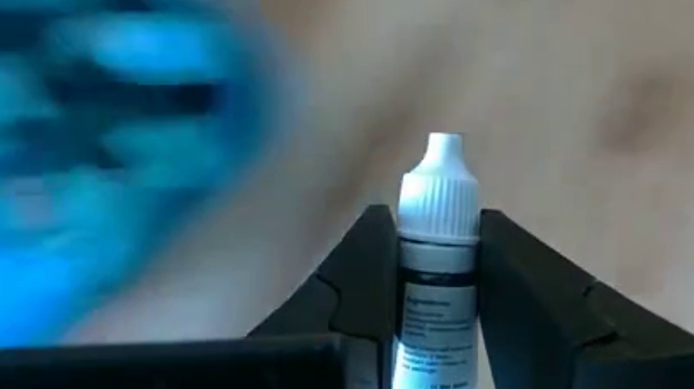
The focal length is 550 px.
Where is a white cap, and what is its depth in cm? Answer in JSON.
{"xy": [439, 189], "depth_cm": 9.7}
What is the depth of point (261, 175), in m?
0.187
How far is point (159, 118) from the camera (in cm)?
17.3
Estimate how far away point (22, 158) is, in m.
0.169
